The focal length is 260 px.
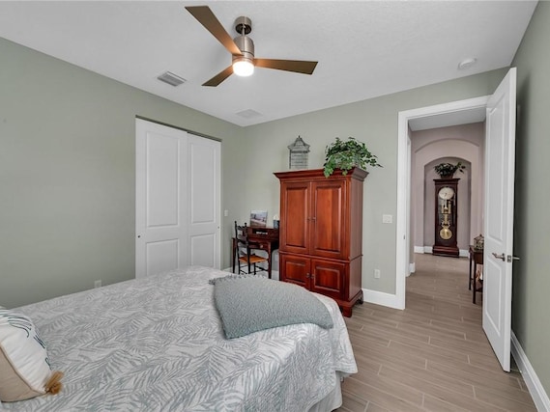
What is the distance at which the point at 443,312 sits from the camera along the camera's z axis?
10.1 feet

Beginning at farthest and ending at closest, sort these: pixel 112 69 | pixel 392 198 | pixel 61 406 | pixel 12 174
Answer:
1. pixel 392 198
2. pixel 112 69
3. pixel 12 174
4. pixel 61 406

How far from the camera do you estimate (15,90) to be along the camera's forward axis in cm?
220

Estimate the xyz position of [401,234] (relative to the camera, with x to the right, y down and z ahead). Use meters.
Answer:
(1.56, 0.36, 3.20)

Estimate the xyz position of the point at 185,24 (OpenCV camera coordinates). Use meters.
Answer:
(-0.70, -1.41, 1.98)

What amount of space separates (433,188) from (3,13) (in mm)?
7769

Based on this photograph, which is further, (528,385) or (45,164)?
(45,164)

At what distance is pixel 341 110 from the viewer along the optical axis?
3618mm

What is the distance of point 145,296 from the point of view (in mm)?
1798

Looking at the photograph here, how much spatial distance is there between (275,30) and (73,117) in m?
2.14

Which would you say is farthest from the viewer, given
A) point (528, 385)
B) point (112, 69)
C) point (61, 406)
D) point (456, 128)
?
point (456, 128)

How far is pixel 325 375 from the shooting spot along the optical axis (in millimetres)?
1398

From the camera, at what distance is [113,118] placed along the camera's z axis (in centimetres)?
286

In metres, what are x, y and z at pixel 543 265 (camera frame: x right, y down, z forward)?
(1.71, 0.38, 1.67)

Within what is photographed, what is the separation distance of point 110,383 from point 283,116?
387 cm

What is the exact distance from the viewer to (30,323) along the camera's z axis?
1.05 metres

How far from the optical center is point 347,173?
2939 millimetres

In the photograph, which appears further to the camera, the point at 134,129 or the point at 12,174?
the point at 134,129

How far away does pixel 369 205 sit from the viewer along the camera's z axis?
135 inches

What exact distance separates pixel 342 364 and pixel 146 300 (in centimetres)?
133

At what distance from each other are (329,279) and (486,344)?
1.51 m

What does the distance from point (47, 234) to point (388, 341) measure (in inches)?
132
